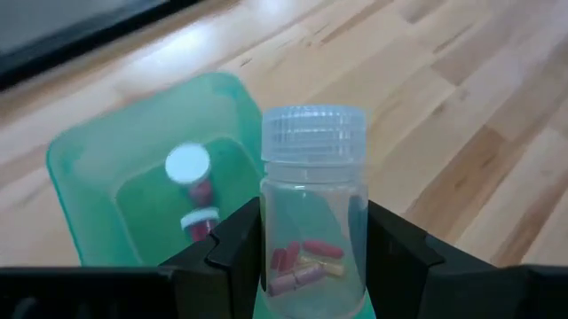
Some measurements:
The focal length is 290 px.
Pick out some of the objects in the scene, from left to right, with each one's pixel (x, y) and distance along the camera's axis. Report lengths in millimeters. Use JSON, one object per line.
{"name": "green plastic bin", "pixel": [120, 206], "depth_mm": 231}
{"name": "white capped vial", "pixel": [187, 165], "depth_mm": 188}
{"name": "red capsule pill", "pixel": [278, 254], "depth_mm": 86}
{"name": "red capsule pill", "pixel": [320, 248], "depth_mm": 83}

